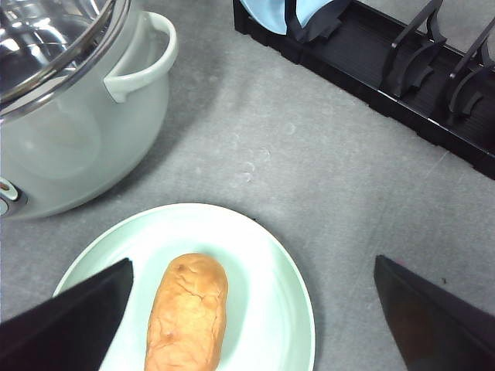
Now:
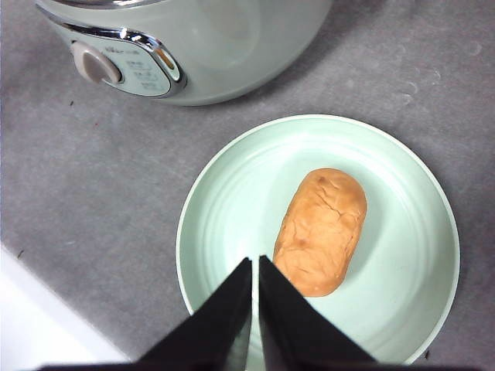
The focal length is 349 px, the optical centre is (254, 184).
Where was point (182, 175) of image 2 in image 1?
[38, 293]
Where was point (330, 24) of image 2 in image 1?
[172, 121]
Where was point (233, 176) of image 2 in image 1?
hidden
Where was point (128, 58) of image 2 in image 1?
out of view
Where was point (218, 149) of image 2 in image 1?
[77, 256]
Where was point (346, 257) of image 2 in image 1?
[214, 339]
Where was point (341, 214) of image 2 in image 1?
[202, 297]
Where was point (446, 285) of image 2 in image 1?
[308, 336]
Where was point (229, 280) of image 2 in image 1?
on the gripper
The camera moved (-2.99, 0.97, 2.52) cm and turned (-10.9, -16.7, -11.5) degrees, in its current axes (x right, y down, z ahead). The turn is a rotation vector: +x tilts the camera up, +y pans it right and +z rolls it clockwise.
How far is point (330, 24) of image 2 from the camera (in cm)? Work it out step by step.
In image 1: (172, 121)
Lens distortion: small
Corrected for the turn = (172, 121) rotated by (10.9, 16.7, 11.5) degrees = (295, 46)
Parallax in x = 295 - 330 = -35 px
Pixels from centre = 295 - 254 = 41 px
Depth = (focal length × move right - pixels from centre × move ahead) / parallax = (349 × (-2.99) - 41 × 2.52) / (-35) = (-1043.51 - 103.32) / (-35) = -1146.83 / (-35) = 32.8 cm
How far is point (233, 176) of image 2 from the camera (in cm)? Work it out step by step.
In image 1: hidden, so can't triangulate
Depth ≈ 29.4 cm
